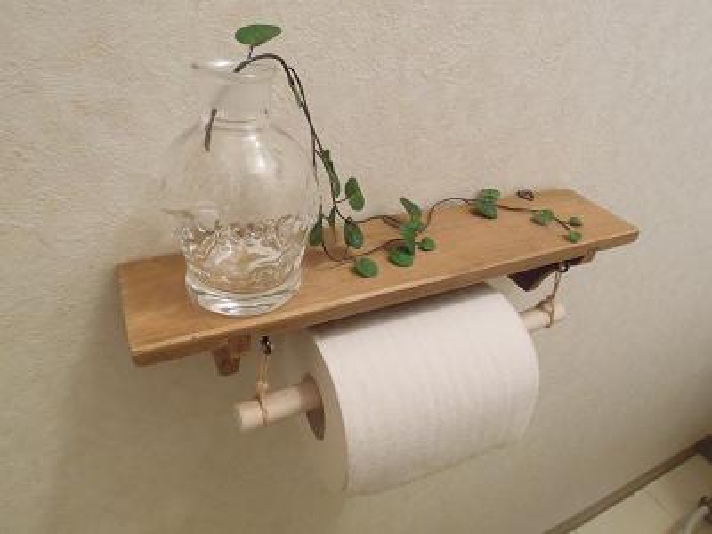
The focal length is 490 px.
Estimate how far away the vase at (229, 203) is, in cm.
19.1
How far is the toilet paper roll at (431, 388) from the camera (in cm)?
28.5
